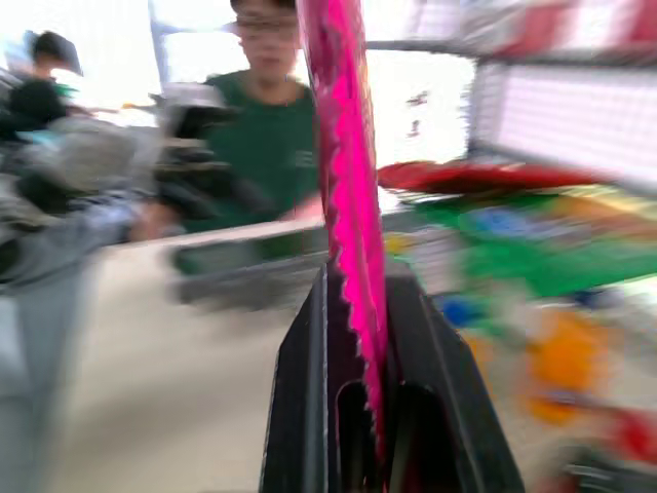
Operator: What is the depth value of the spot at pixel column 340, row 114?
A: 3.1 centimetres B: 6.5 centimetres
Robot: B
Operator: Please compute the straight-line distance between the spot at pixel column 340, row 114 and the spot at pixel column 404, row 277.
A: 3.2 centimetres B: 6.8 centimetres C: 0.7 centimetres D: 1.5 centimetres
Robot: A
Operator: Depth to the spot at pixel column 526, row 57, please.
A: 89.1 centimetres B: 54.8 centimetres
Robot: A
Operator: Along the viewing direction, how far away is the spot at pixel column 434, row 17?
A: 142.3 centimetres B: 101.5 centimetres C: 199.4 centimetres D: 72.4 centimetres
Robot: B
